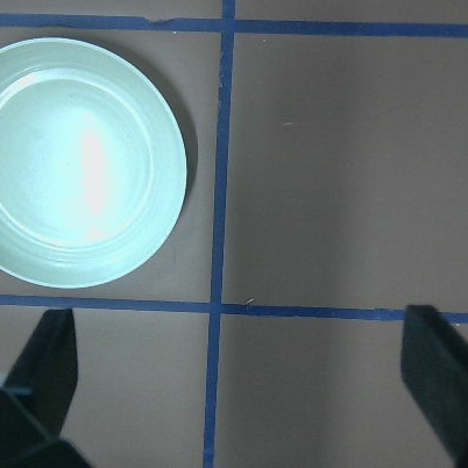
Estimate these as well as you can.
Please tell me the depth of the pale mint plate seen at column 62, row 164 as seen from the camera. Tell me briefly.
I'd estimate 436 mm.
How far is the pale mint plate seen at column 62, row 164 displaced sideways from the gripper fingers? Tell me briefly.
Should be 128 mm to the left.
